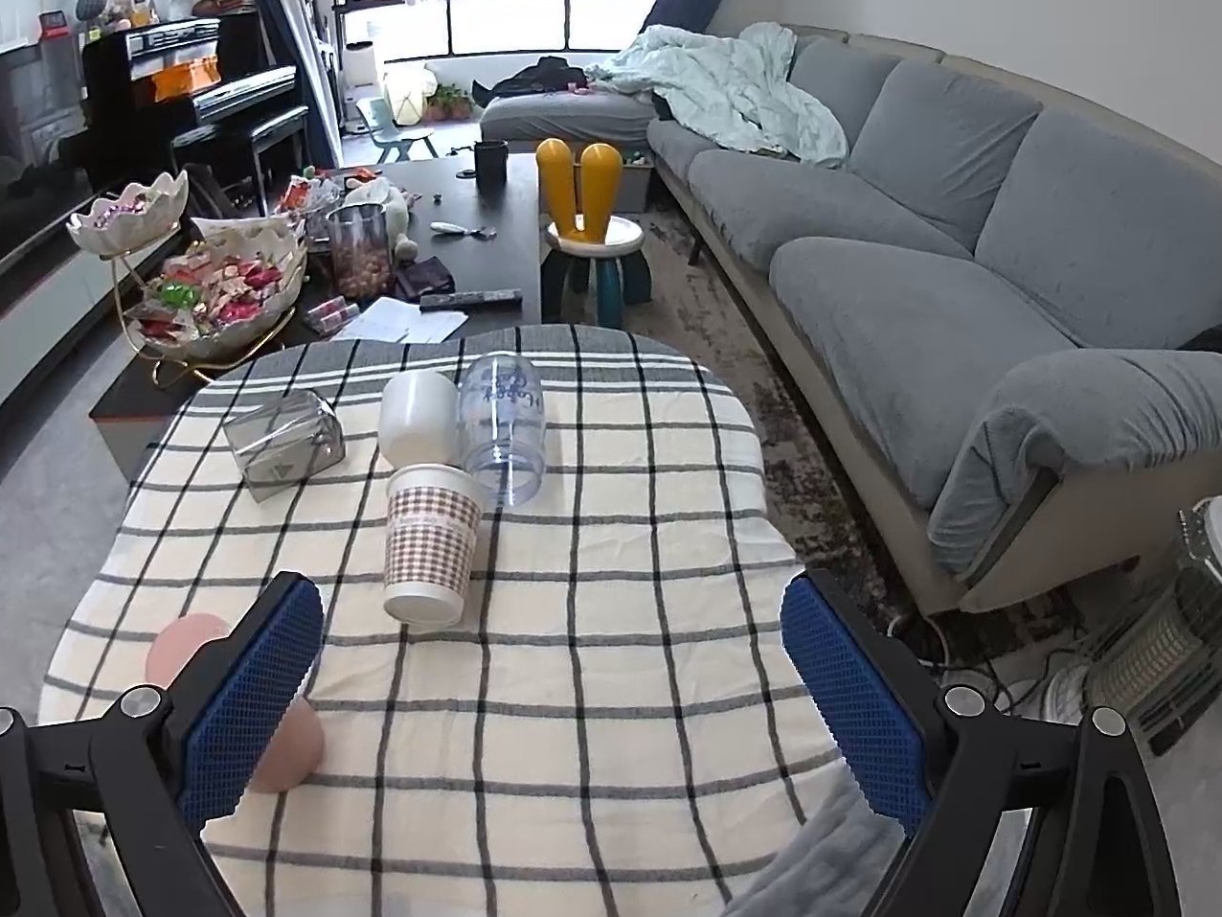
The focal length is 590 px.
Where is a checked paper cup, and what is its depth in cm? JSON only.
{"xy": [434, 504], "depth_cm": 37.3}
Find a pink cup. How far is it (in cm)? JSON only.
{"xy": [295, 750], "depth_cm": 26.7}
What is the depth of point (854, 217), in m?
1.236
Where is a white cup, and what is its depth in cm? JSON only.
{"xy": [418, 417], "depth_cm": 45.5}
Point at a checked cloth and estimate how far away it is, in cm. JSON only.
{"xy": [551, 785], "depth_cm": 28.3}
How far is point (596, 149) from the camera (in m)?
1.290
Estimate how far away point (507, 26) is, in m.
3.933
